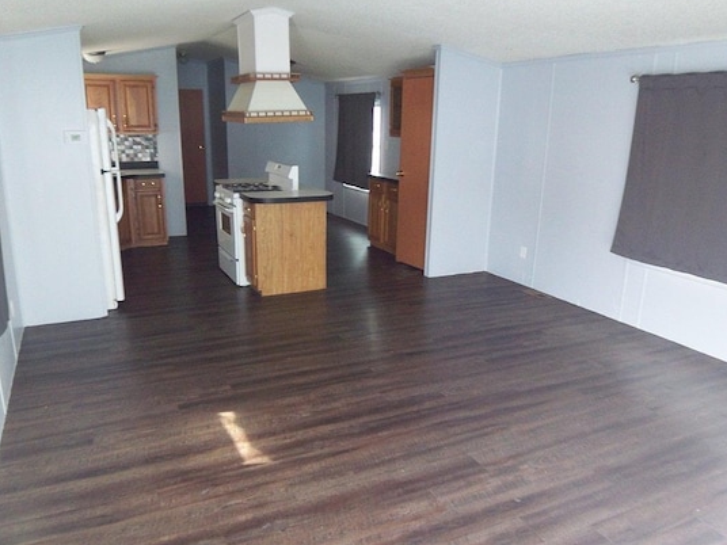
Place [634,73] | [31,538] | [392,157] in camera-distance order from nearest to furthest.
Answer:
1. [31,538]
2. [634,73]
3. [392,157]

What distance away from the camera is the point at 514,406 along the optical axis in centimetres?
338

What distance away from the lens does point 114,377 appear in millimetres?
3564

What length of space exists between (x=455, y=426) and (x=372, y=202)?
177 inches

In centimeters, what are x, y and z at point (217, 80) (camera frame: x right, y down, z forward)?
(-246, -323, 946)

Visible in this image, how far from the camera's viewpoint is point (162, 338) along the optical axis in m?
4.22

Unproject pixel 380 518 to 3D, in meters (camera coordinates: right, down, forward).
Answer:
(0.07, 1.02, 2.39)

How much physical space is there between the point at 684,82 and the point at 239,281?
4.01 meters

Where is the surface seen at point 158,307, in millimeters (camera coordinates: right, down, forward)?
(-1791, 301, 4901)

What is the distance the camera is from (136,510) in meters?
2.37

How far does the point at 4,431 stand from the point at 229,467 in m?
1.26

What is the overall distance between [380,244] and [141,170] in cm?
321

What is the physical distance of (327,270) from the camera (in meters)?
6.24

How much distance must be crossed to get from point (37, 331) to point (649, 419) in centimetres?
425

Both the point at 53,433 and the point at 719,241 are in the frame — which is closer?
the point at 53,433

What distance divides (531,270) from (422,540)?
3.90 metres

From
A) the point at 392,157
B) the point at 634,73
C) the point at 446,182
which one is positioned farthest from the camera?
the point at 392,157

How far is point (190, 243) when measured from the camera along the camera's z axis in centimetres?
730

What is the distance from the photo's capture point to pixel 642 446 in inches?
118

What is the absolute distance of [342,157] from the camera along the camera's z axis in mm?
9070

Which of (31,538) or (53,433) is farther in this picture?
(53,433)

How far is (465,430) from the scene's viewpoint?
3.10 meters
